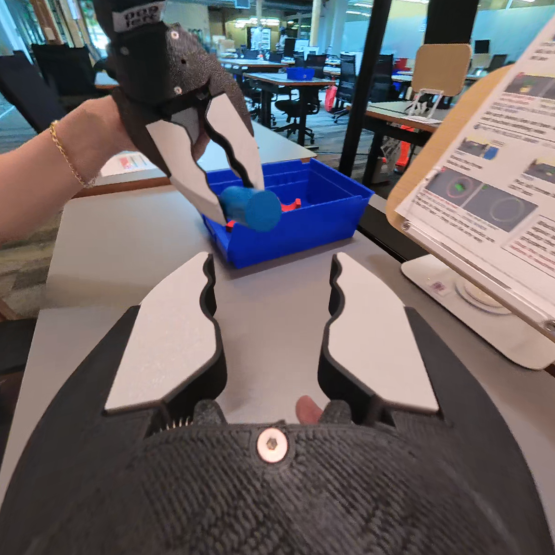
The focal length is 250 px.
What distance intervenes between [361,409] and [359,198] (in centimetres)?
45.0

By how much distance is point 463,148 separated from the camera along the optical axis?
1.138 feet

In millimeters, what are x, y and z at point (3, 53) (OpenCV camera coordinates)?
(-3960, -3230, 3436)

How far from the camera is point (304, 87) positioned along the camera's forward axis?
9.915 feet

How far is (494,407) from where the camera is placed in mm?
63

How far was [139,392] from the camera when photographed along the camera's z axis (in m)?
0.06

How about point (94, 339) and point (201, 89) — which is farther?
point (94, 339)

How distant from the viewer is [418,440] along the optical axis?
56 millimetres

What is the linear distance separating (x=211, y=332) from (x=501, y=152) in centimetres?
41.5

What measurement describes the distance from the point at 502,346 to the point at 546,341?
0.07 m

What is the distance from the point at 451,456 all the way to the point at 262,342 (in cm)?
29.8

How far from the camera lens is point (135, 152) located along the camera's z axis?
824 mm

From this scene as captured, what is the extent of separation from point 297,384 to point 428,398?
258 millimetres

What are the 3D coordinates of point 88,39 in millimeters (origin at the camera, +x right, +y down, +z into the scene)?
(-3529, -4441, 4473)

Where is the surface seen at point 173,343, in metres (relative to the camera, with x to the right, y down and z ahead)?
(-0.031, 0.020, 0.076)

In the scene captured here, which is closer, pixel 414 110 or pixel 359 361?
pixel 359 361

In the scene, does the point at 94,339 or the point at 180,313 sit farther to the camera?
the point at 94,339

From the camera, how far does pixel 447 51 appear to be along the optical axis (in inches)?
54.69

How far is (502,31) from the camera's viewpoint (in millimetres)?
4637

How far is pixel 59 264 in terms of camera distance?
431 millimetres

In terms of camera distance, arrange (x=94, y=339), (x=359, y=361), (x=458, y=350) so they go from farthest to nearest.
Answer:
(x=458, y=350) > (x=94, y=339) > (x=359, y=361)

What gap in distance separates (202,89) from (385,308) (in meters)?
0.22

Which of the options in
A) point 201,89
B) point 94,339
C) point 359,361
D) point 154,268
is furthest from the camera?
point 154,268
